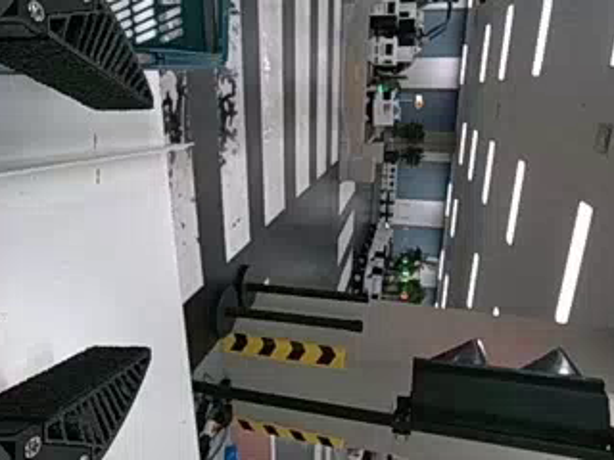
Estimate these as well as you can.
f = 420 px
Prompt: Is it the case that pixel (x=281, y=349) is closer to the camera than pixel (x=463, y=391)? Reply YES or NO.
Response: NO.

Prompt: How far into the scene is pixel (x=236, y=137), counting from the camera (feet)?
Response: 8.7

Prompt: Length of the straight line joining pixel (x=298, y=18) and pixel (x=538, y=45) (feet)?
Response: 12.2

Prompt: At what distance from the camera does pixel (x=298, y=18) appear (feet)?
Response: 12.3

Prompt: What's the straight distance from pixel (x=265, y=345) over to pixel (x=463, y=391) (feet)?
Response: 4.4

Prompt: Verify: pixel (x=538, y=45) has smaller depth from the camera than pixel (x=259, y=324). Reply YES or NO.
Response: NO.

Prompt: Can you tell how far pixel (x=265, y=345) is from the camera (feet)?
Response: 8.7

